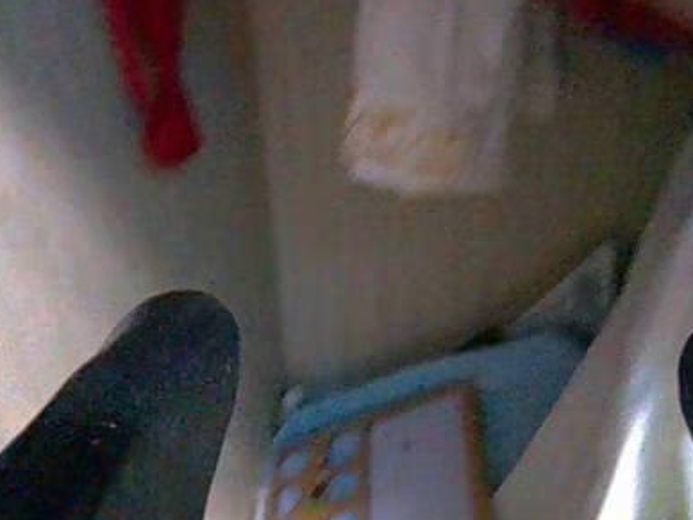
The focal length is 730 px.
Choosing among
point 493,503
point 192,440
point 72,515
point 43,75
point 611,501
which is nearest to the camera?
point 72,515

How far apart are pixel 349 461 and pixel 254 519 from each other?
90 millimetres

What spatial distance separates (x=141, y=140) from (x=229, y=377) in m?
0.303

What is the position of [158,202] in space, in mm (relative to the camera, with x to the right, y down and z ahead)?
(-99, -30, 402)

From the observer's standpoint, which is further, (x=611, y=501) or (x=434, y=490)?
(x=434, y=490)

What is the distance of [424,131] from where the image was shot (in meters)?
0.376

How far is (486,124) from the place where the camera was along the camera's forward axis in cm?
37.2

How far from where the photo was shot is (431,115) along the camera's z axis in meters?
0.372

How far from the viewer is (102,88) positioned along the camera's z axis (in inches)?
13.59

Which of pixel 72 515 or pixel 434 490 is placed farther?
pixel 434 490

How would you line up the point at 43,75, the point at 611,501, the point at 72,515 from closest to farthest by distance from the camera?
the point at 72,515 < the point at 611,501 < the point at 43,75

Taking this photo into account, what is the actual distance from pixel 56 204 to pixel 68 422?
27.6cm

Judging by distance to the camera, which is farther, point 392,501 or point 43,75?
point 392,501

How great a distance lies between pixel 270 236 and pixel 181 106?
7.31 inches

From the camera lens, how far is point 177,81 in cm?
40.1

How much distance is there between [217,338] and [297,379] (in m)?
0.608

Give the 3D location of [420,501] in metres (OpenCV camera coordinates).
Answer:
(0.058, 0.189, 0.560)

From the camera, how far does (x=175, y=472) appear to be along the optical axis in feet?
0.259

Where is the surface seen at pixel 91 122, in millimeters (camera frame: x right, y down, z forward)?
(-112, -61, 340)

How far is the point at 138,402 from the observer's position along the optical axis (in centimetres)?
7.1

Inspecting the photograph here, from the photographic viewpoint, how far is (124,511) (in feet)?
0.214

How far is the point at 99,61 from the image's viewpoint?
340mm

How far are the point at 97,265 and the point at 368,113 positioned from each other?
0.153m
